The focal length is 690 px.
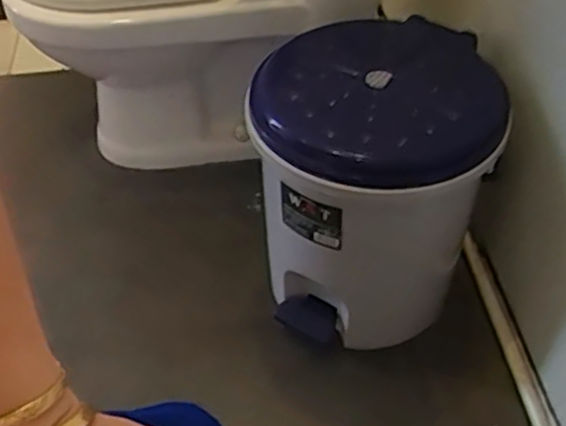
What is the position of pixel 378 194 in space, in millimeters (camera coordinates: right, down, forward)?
(87, -17, 630)

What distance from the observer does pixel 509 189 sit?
836mm

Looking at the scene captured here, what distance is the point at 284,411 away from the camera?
81.2 cm

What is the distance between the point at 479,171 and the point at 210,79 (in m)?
0.47

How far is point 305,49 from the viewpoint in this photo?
0.75 metres

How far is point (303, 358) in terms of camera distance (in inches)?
33.22

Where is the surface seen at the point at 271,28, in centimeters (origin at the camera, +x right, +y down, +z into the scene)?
(-1.5, -23.3, 87.1)

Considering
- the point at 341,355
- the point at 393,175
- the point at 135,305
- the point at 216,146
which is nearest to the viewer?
the point at 393,175

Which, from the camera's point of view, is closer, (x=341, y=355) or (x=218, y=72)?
(x=341, y=355)

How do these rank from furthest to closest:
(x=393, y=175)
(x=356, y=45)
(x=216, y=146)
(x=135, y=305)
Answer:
(x=216, y=146)
(x=135, y=305)
(x=356, y=45)
(x=393, y=175)

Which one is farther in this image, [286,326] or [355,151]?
[286,326]

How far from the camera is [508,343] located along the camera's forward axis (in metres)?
0.82

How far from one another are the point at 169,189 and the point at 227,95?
0.17 meters

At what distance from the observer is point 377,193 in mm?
628

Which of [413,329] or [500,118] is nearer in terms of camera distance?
[500,118]

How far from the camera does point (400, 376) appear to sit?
2.721 feet

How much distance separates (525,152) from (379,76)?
0.21m

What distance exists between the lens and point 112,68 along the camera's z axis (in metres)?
0.94

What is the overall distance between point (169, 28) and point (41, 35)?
176 mm

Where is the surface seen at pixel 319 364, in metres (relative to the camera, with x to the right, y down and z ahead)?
(0.045, 0.187, 0.841)

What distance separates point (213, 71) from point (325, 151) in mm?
408

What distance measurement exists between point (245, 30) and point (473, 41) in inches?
10.85

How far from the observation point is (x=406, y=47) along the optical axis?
0.74 meters
